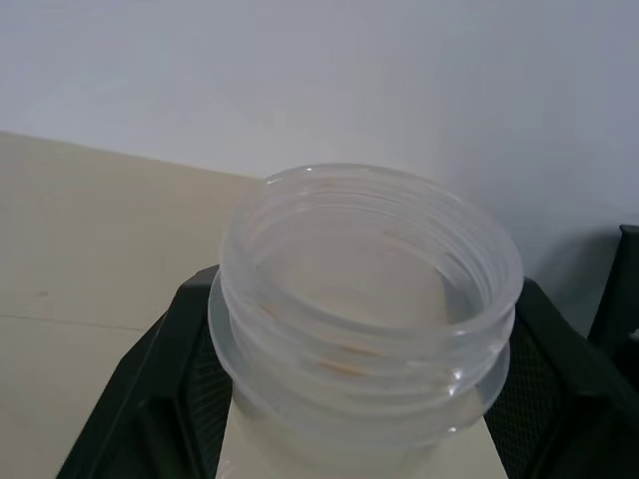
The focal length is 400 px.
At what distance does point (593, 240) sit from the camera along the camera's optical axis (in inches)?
33.13

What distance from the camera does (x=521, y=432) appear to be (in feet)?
0.225

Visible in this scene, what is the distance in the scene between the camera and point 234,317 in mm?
67

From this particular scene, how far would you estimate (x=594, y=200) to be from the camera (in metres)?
0.811

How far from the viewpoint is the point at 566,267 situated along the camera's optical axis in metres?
0.867

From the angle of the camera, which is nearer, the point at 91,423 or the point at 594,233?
the point at 91,423

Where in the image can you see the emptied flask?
(364, 309)

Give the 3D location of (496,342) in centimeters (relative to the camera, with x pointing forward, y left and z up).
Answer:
(6.8, -3.1, -1.8)

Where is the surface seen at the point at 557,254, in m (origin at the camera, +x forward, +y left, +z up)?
(0.855, -0.533, -0.035)

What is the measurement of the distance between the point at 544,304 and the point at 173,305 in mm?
68

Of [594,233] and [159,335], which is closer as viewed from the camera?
[159,335]

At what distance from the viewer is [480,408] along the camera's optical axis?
6.9 cm

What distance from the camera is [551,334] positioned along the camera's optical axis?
0.219ft

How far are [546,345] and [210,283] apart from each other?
0.195ft

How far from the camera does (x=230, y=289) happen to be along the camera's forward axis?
0.068 m
